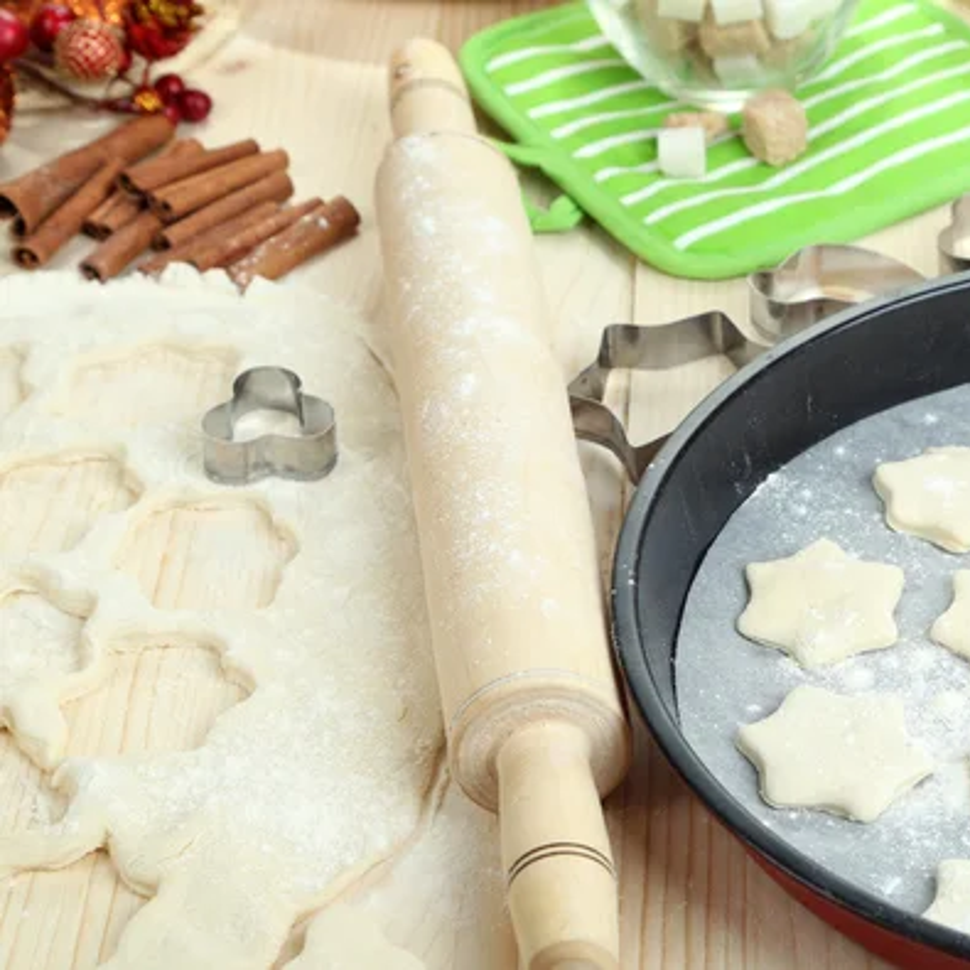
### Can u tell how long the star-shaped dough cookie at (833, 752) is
About 5.1 centimeters.

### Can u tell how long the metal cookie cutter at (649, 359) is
About 5.9 centimeters.

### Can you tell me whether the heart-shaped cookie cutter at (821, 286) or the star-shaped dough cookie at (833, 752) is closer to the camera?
The star-shaped dough cookie.

